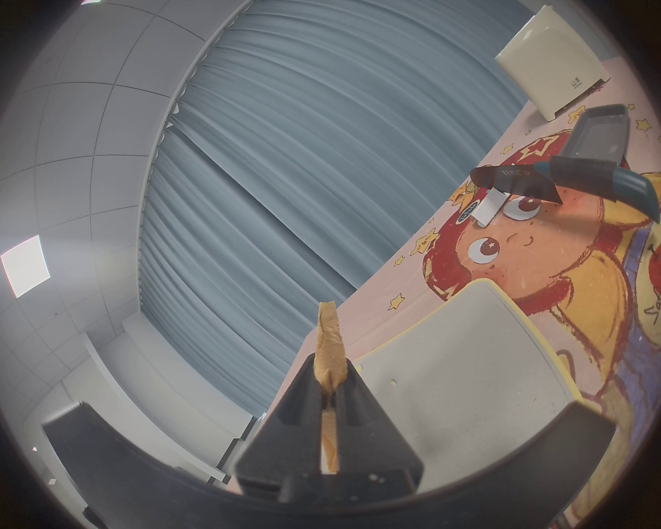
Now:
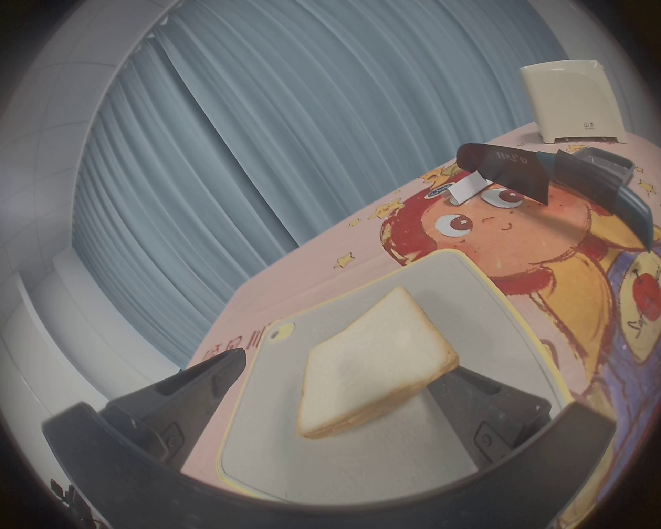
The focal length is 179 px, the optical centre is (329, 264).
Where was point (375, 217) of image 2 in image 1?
[416, 252]
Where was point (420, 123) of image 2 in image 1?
[433, 139]
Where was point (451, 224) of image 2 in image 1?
[481, 250]
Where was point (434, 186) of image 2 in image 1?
[462, 207]
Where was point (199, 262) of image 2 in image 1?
[265, 316]
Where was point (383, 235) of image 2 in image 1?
[425, 272]
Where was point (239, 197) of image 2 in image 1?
[291, 253]
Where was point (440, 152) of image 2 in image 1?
[462, 158]
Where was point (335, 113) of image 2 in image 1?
[354, 158]
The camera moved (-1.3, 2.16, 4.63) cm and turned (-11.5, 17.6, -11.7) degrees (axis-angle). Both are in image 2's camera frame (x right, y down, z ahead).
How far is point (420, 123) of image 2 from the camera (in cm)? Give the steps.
Match in image 1: (433, 139)
Lens distortion: too large to triangulate
Estimated depth ≈ 72.0 cm
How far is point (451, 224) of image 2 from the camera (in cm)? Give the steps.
Match in image 1: (481, 250)
Lens distortion: too large to triangulate
Estimated depth ≈ 19.0 cm
